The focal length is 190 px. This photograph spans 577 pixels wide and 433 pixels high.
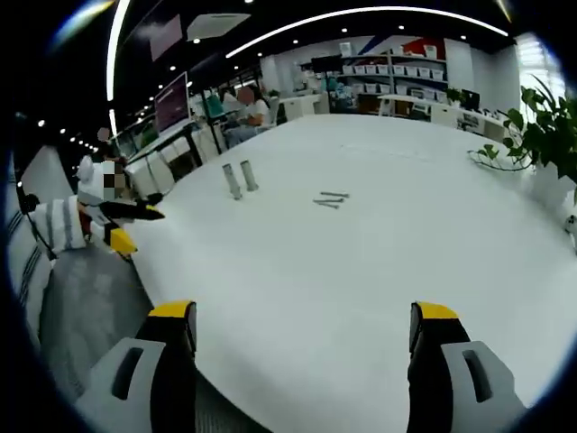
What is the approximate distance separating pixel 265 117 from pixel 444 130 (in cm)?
201.1

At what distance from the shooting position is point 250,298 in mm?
200

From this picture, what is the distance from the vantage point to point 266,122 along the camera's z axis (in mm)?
2127

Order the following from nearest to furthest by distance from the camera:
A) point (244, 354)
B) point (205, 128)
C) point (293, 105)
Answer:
point (244, 354) < point (205, 128) < point (293, 105)

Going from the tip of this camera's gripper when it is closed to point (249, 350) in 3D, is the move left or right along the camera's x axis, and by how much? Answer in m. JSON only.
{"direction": "left", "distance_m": 0.051}

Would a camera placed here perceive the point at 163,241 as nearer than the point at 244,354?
No

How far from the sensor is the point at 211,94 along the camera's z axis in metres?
1.51

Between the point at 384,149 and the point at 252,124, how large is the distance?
207.7 cm

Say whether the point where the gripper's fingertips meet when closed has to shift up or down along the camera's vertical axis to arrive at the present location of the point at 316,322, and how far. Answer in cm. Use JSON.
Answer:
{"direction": "down", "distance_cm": 3.7}

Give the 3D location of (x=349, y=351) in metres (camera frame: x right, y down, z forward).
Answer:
(0.046, 0.117, 0.138)

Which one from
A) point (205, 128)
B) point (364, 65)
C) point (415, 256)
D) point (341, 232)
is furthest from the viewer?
point (364, 65)

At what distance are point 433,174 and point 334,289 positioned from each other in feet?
1.12

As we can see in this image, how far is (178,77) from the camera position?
0.53 meters

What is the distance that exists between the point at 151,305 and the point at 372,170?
1.579 feet

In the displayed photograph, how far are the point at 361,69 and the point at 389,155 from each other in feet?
17.16

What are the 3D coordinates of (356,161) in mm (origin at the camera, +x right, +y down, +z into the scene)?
(141, -140, 427)

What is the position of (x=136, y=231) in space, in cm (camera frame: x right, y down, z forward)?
(-43.0, 2.9, 37.6)

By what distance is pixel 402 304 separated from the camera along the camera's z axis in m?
0.16

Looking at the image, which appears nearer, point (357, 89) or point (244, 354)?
point (244, 354)

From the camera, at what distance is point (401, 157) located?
417 mm

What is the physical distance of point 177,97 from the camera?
0.59 meters

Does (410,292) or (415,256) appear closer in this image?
(410,292)

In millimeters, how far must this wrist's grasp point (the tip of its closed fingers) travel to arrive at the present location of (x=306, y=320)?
58

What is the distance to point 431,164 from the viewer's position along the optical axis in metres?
0.37

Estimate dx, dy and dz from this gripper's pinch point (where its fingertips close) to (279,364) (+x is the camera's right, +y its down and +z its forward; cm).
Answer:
(-2.1, 7.0, 1.2)

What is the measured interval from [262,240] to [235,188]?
0.606ft

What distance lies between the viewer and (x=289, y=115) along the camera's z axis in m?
3.25
